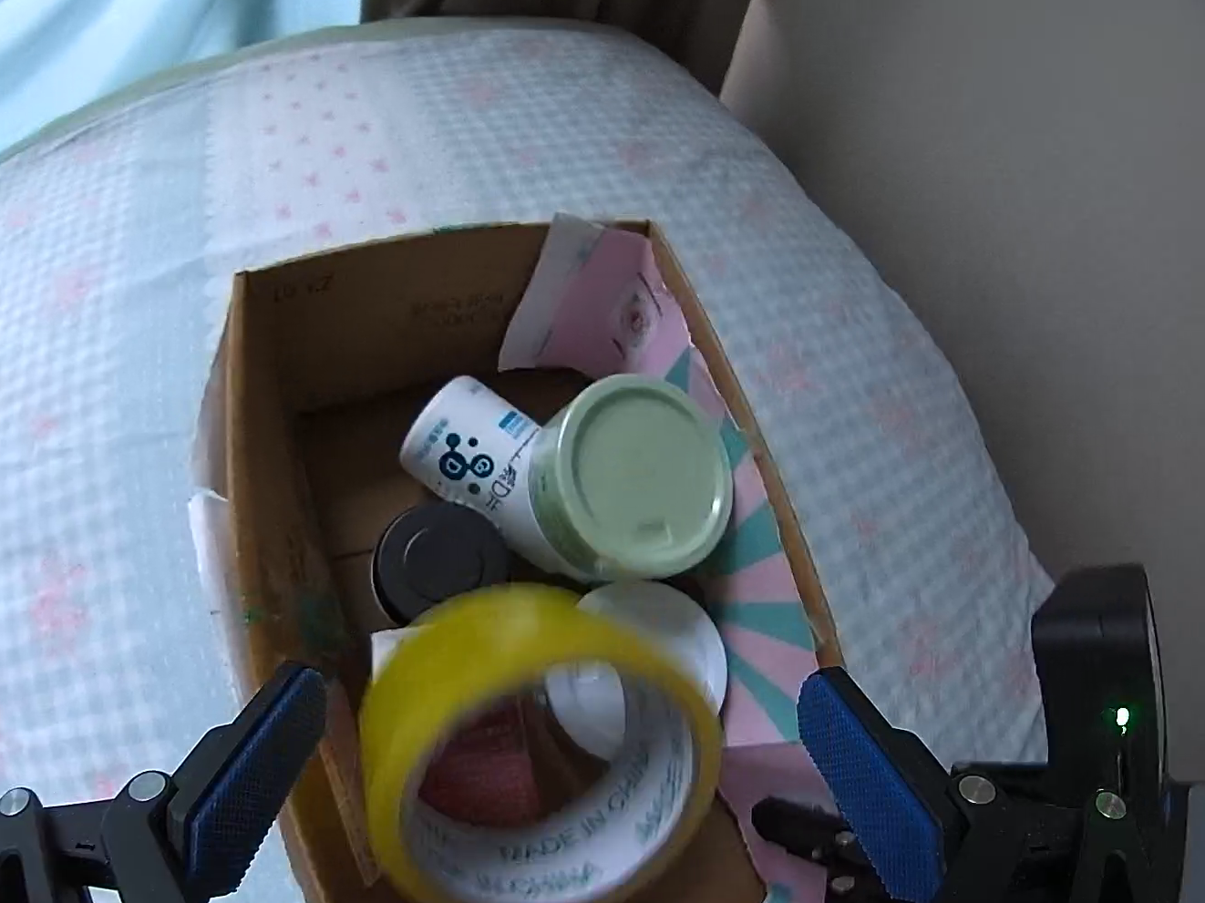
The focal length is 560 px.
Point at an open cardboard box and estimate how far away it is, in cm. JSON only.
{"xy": [264, 462], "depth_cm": 17.3}
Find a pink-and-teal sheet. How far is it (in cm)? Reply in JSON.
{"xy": [766, 544], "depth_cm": 18.8}
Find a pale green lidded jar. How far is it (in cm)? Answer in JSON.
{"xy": [638, 480], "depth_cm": 18.6}
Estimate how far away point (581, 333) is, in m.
0.263
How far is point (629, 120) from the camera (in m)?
0.412
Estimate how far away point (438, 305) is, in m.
0.229
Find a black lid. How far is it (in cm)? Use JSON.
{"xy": [442, 558], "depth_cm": 20.8}
